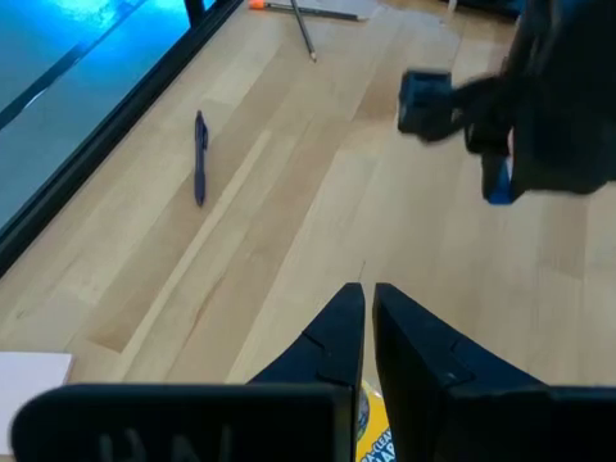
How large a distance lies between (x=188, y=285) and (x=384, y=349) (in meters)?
0.33

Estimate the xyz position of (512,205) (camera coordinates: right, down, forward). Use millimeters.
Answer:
(222, -27, 439)

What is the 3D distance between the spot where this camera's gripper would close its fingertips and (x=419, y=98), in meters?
0.19

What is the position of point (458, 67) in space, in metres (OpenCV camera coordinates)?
(0.210, -0.227, 0.567)

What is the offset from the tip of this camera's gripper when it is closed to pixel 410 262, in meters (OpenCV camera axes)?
(0.085, 0.011, 0.296)

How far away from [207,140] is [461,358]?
46.4 centimetres

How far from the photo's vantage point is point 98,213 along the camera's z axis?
1.435 ft

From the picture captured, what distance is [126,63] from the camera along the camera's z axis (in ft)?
6.35

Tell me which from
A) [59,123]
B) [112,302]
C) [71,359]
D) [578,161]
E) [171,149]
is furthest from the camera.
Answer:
[59,123]

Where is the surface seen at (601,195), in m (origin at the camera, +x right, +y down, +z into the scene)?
(0.329, -0.040, 0.446)

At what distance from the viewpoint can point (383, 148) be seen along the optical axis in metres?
0.49

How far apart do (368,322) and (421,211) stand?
0.467ft

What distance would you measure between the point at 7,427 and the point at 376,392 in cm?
28.6

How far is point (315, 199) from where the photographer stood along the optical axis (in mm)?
446

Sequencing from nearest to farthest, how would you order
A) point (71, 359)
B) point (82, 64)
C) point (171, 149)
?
1. point (71, 359)
2. point (171, 149)
3. point (82, 64)

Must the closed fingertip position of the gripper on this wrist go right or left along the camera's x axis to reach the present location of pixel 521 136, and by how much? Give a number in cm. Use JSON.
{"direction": "right", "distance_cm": 10.7}

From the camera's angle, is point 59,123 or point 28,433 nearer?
point 28,433

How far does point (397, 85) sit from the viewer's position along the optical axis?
54.5 cm

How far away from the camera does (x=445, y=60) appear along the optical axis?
57.4 cm

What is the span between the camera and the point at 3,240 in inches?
15.91

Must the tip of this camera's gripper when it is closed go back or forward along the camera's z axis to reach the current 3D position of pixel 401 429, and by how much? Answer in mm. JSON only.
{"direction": "back", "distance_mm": 30}

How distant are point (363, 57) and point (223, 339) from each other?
425 millimetres

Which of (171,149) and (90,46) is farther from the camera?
(90,46)

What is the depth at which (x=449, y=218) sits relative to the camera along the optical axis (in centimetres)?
43.2

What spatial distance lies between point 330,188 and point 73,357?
288 mm

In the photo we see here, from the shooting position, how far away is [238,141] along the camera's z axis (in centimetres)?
49.1

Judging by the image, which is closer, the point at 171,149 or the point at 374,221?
the point at 374,221
